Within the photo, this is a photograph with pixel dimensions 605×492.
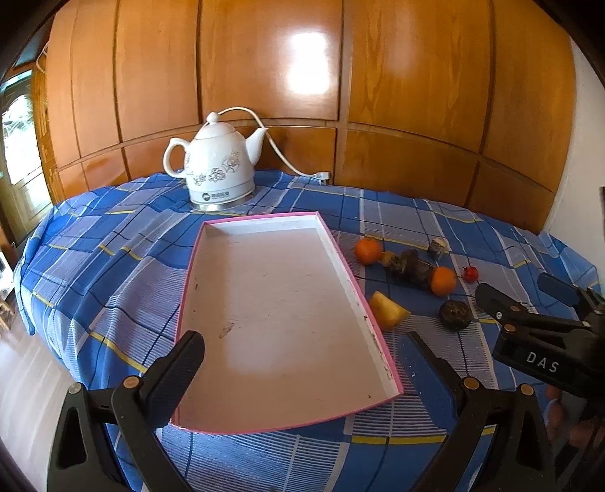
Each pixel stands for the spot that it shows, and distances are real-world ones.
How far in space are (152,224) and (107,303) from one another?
198 mm

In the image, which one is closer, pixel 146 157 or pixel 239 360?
pixel 239 360

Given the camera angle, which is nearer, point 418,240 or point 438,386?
point 438,386

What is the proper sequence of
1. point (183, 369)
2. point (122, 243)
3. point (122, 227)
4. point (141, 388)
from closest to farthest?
1. point (141, 388)
2. point (183, 369)
3. point (122, 243)
4. point (122, 227)

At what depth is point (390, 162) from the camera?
1.707 feet

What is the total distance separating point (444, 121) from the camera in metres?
0.409

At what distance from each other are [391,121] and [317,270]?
16.78 inches

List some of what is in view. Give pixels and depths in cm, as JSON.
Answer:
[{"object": "tray", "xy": [382, 352], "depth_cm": 19.2}]

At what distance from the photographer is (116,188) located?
0.602 m

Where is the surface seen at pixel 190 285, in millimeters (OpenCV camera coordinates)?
(-130, 26, 252)

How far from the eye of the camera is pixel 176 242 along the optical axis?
1.177 ft

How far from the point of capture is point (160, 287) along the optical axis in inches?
10.94

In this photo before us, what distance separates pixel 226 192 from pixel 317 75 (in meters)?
0.354

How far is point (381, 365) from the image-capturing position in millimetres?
192

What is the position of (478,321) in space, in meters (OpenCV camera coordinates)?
(0.245, 0.079, 0.245)

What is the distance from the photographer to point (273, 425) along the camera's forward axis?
160mm

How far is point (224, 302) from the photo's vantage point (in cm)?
26.0

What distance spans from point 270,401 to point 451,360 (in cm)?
19.7
